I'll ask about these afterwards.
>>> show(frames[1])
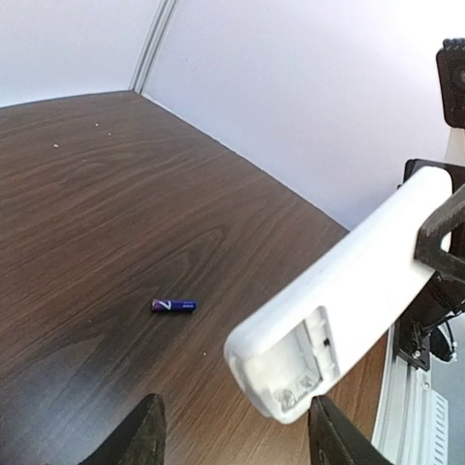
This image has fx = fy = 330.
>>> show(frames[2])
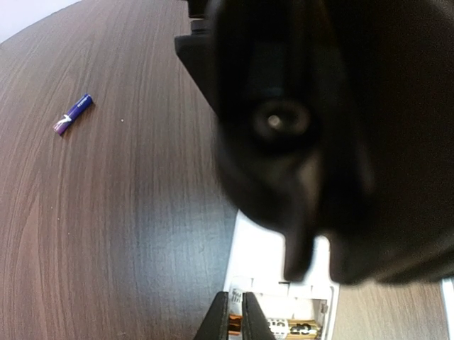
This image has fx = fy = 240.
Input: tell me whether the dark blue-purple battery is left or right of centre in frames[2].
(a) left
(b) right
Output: a
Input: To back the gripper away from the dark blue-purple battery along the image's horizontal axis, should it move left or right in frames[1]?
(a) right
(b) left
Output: a
